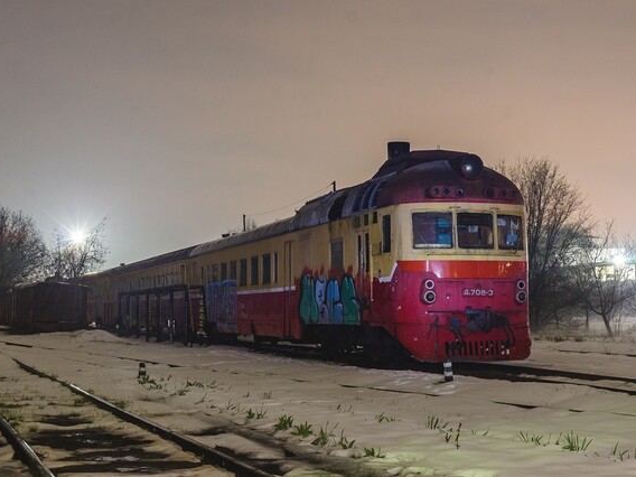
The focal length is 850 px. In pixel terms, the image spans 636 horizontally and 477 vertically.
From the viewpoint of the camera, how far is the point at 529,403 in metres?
12.0

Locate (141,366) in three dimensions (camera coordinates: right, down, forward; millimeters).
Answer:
(-3613, 2627, 17523)

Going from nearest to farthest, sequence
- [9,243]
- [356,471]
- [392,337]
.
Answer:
[356,471], [392,337], [9,243]

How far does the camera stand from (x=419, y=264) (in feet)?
51.3

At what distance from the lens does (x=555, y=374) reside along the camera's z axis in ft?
49.6

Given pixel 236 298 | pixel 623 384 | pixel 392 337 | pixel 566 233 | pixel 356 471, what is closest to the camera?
pixel 356 471

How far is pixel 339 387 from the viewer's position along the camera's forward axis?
14.7 metres

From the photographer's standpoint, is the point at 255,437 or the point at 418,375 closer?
the point at 255,437

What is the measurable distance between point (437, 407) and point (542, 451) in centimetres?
399

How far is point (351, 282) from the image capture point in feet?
58.1

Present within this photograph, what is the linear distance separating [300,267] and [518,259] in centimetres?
620

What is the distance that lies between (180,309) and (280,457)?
26127mm

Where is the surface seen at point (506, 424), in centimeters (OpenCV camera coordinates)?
(222, 219, 1002)

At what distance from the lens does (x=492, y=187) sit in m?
16.4

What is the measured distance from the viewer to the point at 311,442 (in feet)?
29.9

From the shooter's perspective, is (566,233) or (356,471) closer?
(356,471)

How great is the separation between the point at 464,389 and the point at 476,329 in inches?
80.9

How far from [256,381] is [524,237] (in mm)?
5912

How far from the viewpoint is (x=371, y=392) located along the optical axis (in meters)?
13.8

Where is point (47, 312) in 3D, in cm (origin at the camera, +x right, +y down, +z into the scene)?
(-1577, 434, 4992)

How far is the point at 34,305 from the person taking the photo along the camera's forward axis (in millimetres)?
49958

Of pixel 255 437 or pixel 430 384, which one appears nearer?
pixel 255 437

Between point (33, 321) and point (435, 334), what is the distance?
39829mm
